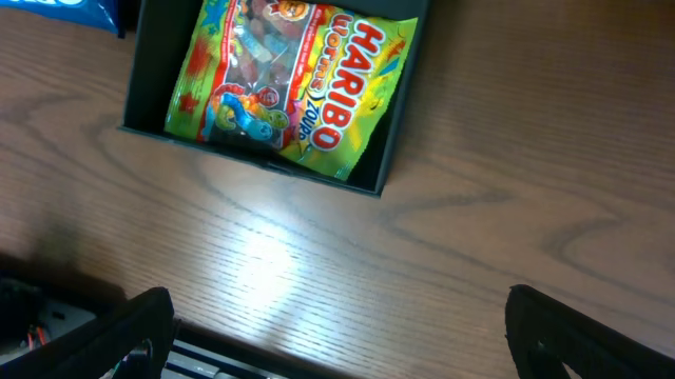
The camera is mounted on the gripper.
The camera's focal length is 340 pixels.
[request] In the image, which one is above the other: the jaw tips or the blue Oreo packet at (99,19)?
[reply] In the image, the blue Oreo packet at (99,19) is above the jaw tips.
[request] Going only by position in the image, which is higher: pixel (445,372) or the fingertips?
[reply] In the image, the fingertips appear higher than pixel (445,372).
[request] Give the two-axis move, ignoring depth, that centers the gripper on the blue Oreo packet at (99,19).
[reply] About 212 millimetres left and 83 millimetres up.
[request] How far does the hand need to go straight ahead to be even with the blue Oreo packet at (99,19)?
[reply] Estimated 265 millimetres.
